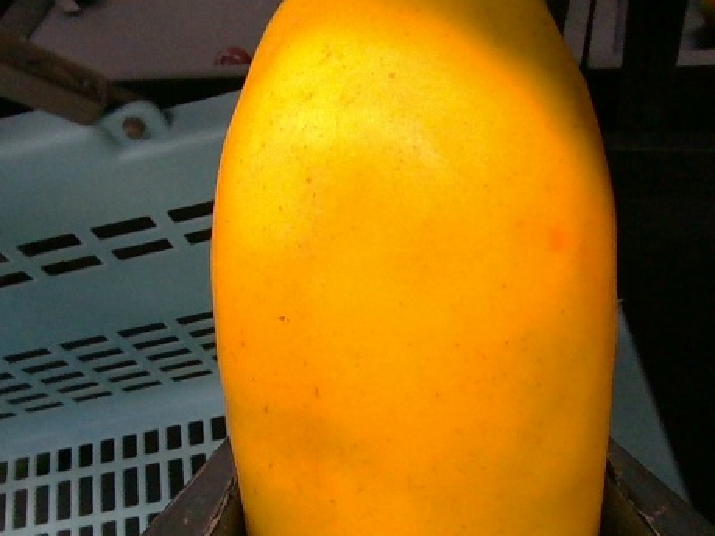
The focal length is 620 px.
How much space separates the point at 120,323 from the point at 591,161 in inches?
10.08

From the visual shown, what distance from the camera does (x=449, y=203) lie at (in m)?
0.062

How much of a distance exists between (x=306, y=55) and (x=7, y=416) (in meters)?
0.357

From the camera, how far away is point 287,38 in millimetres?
74

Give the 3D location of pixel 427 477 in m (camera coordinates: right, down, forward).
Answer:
(0.007, 0.022, 0.063)

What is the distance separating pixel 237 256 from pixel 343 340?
17mm

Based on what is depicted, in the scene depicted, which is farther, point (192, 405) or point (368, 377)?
point (192, 405)

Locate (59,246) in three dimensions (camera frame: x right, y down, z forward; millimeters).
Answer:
(-118, -8, 248)

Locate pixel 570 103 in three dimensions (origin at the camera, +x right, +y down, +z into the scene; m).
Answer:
(0.025, -0.019, 0.073)

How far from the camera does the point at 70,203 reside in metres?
0.220

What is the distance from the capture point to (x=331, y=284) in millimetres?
63

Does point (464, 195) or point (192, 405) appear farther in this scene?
point (192, 405)

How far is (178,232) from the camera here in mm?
239

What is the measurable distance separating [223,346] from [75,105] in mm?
151

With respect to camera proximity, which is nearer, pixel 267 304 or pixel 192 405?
pixel 267 304

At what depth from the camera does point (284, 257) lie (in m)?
0.066

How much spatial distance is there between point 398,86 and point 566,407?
0.127ft

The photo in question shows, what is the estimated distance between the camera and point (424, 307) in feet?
0.203

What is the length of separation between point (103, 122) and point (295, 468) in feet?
0.545

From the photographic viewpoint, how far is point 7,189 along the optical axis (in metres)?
0.213

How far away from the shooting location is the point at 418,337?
62mm
